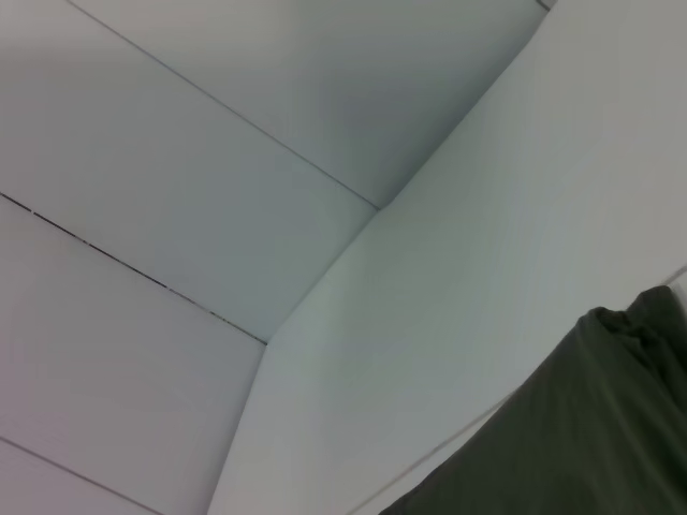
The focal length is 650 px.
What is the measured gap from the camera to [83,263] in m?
1.114

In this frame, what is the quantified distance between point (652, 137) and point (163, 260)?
860mm

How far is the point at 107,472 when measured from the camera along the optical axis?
968mm

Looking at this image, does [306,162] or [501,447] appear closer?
[501,447]

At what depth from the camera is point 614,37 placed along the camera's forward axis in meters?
0.644

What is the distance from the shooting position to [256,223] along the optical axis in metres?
1.090

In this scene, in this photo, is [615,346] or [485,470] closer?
[615,346]

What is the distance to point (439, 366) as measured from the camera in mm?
583

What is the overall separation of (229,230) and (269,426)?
0.341m

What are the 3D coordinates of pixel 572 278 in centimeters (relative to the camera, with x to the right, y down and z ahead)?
(16.2, 1.4, 47.5)

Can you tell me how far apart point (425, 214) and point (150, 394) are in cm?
55.4

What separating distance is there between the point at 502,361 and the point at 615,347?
6.83 inches

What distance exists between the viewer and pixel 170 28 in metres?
0.905

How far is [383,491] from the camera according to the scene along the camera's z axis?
0.550m

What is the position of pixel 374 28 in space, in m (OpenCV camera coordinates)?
(0.033, -0.316, 0.891)

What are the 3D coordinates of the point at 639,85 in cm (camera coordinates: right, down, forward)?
(24.0, -14.5, 54.6)

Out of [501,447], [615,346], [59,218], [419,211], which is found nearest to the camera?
[615,346]

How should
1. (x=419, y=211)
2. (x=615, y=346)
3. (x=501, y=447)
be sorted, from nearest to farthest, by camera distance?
(x=615, y=346) → (x=501, y=447) → (x=419, y=211)

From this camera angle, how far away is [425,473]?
506 millimetres

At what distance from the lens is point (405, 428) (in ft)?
1.890

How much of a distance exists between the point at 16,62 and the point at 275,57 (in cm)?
37.7

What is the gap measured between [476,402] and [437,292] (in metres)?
0.198

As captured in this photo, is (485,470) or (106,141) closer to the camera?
(485,470)
